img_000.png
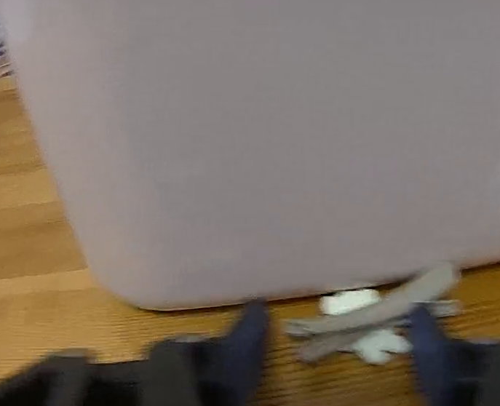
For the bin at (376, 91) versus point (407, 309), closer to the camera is the bin at (376, 91).
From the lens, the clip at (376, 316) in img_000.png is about 0.163 metres away.
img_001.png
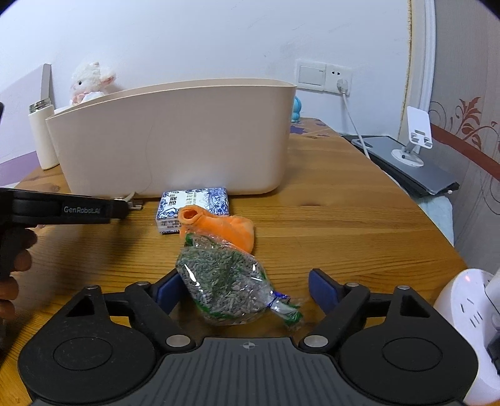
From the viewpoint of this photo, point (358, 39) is 0.485 metres away.
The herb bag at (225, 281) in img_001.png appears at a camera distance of 0.120 metres.
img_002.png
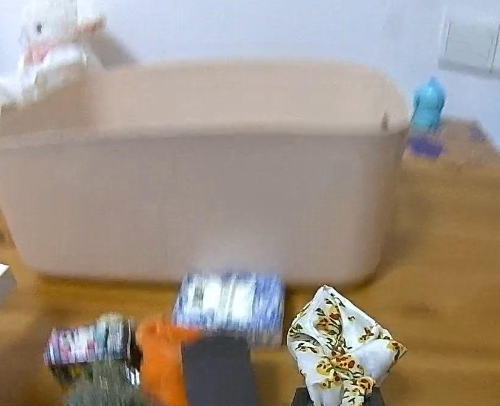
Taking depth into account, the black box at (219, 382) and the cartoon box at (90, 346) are 0.088 metres apart.
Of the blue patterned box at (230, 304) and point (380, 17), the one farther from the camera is point (380, 17).
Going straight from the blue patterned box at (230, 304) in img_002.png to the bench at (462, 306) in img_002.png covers 0.160 metres.
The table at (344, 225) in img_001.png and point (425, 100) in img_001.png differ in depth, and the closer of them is the table at (344, 225) in img_001.png.
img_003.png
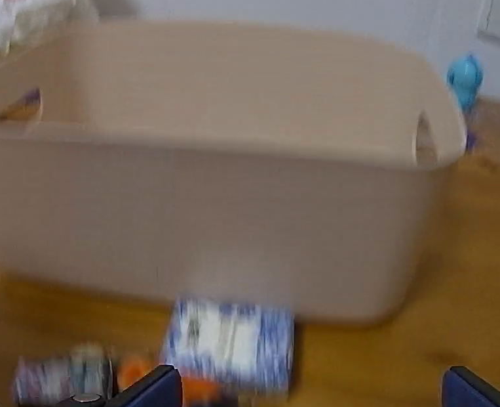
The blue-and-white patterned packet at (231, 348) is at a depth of 0.237 metres.
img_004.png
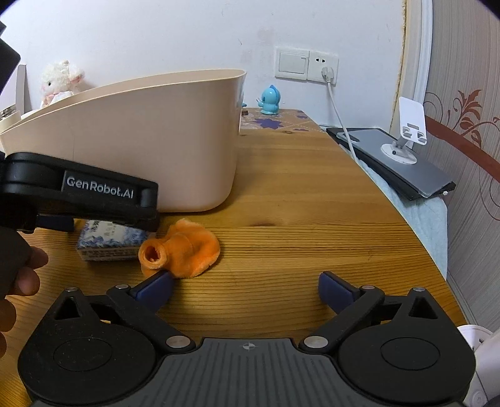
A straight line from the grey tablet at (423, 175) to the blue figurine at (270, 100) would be 0.393 metres long.
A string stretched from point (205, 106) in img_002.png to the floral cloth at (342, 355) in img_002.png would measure 0.355 metres.
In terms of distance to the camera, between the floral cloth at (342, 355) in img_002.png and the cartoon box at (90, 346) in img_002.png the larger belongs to the cartoon box.
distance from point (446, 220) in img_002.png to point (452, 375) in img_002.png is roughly 0.188 metres
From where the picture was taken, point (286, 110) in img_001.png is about 0.200 metres away.
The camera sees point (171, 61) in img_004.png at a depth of 0.476 metres.
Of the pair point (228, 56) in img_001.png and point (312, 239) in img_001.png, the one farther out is point (228, 56) in img_001.png.
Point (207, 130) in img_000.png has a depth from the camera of 0.129 metres.
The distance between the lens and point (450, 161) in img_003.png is 0.205 metres.
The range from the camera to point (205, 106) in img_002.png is 0.451 metres.
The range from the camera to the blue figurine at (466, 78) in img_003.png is 0.543 metres.
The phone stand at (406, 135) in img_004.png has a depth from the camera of 0.388 metres.
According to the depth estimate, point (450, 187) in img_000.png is 0.151 metres from the camera.
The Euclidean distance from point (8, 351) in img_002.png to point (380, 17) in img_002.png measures 0.629 metres.
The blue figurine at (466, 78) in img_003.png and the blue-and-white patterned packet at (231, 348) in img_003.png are 0.468 metres apart.
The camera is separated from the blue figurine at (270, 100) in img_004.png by 0.497 metres.
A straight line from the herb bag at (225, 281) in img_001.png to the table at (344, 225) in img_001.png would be 0.150 metres long.
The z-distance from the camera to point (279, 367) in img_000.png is 0.164 metres.
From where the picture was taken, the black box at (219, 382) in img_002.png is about 0.194 metres away.
